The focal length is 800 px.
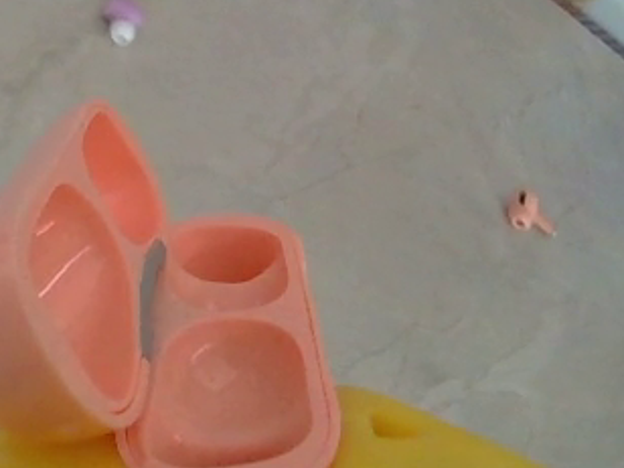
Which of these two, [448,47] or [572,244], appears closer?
[572,244]

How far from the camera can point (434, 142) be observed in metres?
0.462

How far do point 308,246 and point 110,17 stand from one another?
147 millimetres

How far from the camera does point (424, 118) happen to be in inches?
18.55

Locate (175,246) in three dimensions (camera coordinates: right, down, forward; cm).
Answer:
(-1.9, 0.2, 11.0)

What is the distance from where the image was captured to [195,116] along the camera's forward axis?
0.376 m

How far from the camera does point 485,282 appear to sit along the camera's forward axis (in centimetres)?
41.6

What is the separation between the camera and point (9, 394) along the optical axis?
65 millimetres

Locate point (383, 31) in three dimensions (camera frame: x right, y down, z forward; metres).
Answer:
(0.046, -0.129, 0.503)

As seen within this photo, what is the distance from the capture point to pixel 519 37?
1.944 ft

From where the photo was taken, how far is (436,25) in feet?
1.777

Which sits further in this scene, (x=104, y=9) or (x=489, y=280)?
(x=489, y=280)

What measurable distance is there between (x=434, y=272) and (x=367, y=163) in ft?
0.218

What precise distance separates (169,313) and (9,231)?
0.029 meters

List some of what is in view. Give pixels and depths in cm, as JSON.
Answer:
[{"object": "orange-pink charging case", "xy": [223, 363], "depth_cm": 8.5}, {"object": "purple earbud", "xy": [124, 19], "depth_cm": 37.1}]

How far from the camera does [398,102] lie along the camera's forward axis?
1.534ft

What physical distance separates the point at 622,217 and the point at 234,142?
272 millimetres

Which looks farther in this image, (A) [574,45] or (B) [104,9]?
(A) [574,45]
